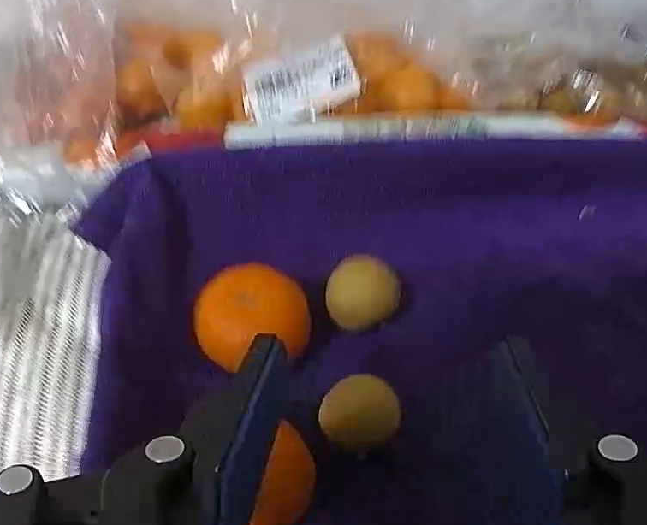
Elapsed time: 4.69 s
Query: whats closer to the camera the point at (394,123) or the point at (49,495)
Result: The point at (49,495)
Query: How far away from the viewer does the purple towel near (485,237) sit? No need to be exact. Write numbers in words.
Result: Two hundred twenty-four millimetres
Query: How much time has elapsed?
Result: 4.69 s
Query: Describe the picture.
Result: Dark gripper jaws reach over a purple cloth holding two orange fruits and two small yellowish-brown round ones, with bagged fruit behind.
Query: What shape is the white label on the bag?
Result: Roughly rectangular
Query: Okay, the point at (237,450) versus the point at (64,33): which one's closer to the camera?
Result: The point at (237,450)
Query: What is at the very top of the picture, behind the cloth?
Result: There are clear plastic bags with fruit inside.
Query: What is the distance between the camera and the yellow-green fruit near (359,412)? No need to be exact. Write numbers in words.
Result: One hundred fifty-nine millimetres
